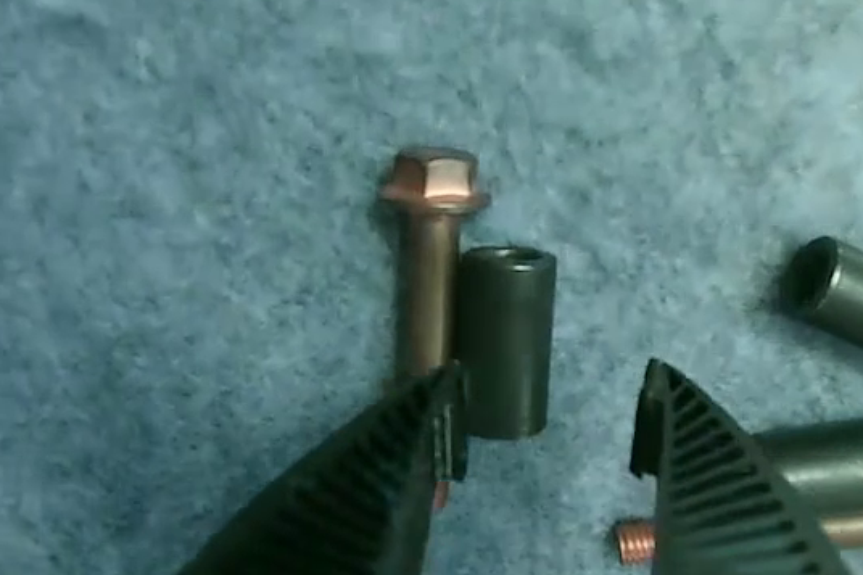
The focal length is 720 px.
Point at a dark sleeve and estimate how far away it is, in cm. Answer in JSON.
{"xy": [506, 339], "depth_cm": 13.4}
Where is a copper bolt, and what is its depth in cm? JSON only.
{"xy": [430, 266], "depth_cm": 13.7}
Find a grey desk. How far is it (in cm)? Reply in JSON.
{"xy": [185, 57], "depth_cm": 13.6}
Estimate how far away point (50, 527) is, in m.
0.155
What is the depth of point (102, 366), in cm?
14.8
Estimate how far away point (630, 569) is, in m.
0.161
